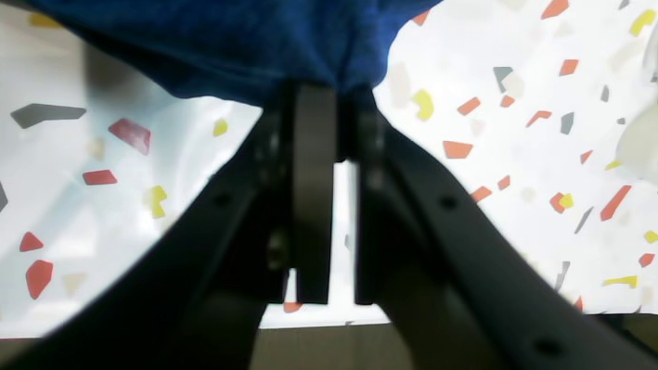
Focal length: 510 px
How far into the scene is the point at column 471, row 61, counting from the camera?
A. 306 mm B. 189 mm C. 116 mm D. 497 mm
B.
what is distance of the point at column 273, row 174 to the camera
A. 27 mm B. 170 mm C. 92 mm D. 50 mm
C.
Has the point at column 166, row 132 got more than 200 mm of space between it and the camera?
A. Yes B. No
B.
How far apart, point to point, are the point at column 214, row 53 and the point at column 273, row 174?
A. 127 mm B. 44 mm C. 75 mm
B.
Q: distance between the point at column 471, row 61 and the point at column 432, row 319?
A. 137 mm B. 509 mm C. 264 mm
A.
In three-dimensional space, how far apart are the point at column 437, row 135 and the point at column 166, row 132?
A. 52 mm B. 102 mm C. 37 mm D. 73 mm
B.
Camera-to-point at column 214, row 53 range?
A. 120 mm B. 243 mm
A.
